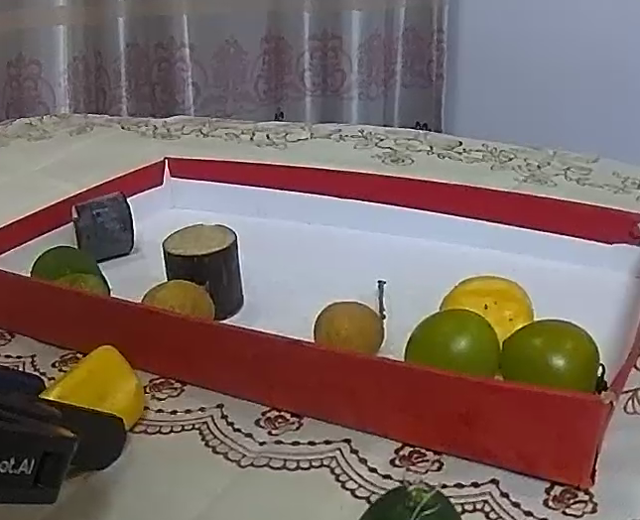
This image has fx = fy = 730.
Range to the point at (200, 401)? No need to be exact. ~11 inches
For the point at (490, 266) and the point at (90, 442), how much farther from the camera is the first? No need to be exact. ~7 inches
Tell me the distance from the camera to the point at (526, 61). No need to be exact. ~51 inches
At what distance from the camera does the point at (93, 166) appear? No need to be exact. ~25 inches
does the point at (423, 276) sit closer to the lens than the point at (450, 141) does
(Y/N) Y
